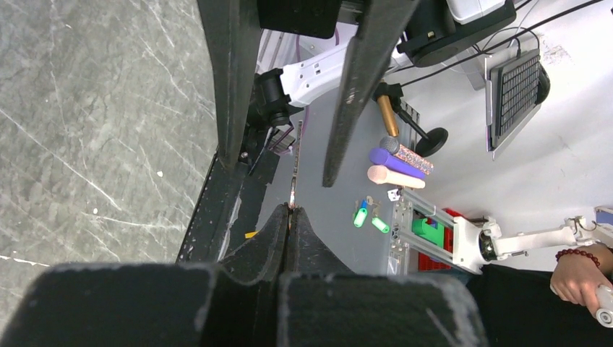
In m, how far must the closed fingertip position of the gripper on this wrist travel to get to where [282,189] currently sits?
0.504

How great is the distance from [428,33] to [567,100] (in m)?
0.991

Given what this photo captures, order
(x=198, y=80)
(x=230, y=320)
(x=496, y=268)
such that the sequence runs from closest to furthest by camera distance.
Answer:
(x=230, y=320)
(x=198, y=80)
(x=496, y=268)

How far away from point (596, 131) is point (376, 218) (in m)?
1.046

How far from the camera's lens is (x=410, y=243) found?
0.865 meters

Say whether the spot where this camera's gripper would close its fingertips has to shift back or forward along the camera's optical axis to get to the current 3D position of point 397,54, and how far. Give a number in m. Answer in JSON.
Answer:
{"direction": "forward", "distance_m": 0.285}

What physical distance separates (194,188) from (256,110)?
180 mm

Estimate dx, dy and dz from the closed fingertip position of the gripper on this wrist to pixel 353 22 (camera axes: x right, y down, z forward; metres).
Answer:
(0.031, -0.097, 0.011)

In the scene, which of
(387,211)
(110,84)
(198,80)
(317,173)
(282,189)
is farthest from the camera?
(387,211)

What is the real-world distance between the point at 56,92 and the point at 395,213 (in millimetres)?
766

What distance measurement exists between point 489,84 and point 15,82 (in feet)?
2.414

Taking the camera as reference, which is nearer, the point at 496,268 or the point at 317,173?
the point at 317,173

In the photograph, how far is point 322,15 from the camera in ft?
0.499

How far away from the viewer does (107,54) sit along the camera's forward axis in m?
0.506

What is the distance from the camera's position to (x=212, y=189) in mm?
563

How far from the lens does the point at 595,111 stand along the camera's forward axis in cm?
108.7

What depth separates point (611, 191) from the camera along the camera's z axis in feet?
5.146

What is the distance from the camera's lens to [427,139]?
962mm

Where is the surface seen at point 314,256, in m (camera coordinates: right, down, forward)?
(0.002, 0.022, 0.086)

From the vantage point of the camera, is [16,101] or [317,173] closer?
[16,101]

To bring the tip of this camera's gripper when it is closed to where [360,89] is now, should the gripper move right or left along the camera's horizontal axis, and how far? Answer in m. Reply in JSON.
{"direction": "right", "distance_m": 0.026}

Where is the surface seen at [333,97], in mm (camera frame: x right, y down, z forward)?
(72, -202, 807)

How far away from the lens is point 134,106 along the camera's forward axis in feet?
1.687

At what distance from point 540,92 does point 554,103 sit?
40.0cm

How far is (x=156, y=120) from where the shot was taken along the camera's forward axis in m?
0.531

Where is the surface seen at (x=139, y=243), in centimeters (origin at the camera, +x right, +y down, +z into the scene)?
(-25.6, 10.5, 47.6)
